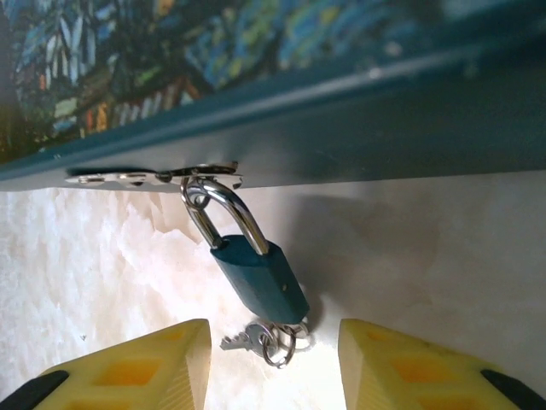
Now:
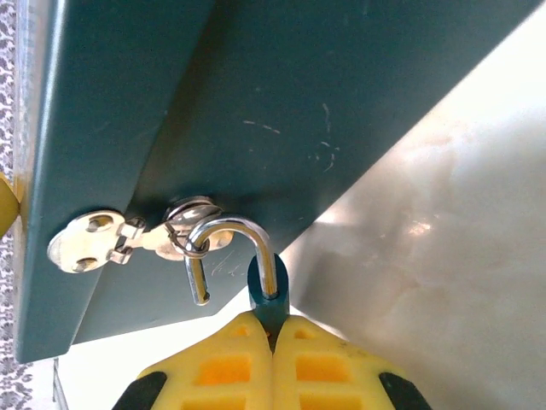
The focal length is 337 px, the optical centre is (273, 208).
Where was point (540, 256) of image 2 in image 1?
out of view
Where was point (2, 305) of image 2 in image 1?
out of view
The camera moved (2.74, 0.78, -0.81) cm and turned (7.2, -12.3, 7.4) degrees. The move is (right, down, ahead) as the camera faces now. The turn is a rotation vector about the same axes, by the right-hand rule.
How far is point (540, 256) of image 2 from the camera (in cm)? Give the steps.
In image 1: out of view, so can't triangulate
Estimated depth ≈ 6.2 cm
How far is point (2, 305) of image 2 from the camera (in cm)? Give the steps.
In image 1: out of view, so can't triangulate
Estimated depth ≈ 56.6 cm
